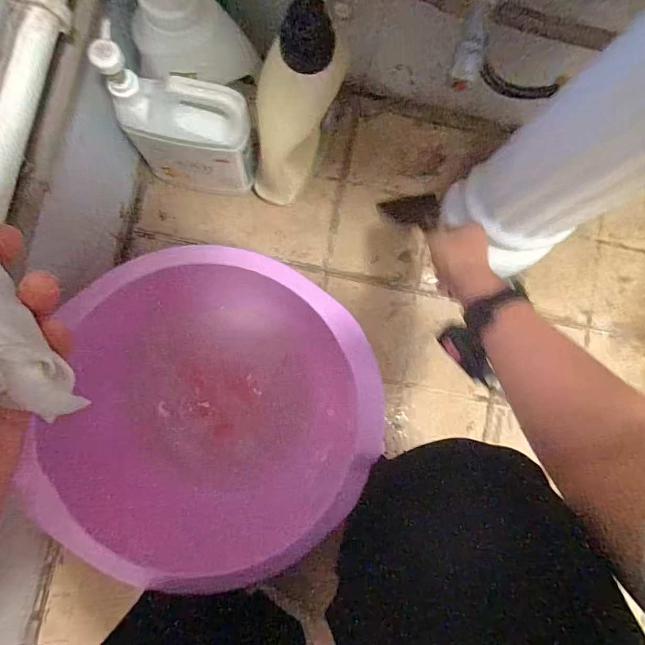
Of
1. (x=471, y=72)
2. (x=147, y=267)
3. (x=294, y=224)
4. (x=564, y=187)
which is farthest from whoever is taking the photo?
(x=294, y=224)

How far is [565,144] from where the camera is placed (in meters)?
0.407

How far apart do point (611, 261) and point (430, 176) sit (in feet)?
1.086

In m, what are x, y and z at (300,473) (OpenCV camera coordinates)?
(-0.031, 0.210, 0.570)

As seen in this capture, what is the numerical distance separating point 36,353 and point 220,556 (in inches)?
16.83

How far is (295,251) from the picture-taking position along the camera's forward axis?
0.628 meters

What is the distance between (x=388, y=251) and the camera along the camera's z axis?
643 mm

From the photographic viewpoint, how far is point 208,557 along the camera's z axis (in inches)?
19.20

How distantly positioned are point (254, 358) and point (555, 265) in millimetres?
498

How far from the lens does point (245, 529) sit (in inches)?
20.68

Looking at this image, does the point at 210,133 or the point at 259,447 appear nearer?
the point at 210,133

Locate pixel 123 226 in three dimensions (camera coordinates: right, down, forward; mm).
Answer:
(-279, -135, 574)

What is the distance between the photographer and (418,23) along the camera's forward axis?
545 mm

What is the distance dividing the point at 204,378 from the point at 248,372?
6.0cm

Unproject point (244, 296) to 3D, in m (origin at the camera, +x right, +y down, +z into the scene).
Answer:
(-0.104, -0.035, 0.547)

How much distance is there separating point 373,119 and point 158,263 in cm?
40.2

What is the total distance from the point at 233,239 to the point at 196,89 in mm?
234

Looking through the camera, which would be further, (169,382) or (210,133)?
(169,382)

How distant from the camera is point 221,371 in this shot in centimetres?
55.5

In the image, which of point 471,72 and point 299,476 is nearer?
point 471,72

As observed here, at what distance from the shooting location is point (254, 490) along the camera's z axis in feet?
1.800

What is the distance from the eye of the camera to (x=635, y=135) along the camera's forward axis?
0.368m

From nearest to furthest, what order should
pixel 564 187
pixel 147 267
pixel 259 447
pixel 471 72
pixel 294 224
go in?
pixel 471 72, pixel 564 187, pixel 147 267, pixel 259 447, pixel 294 224
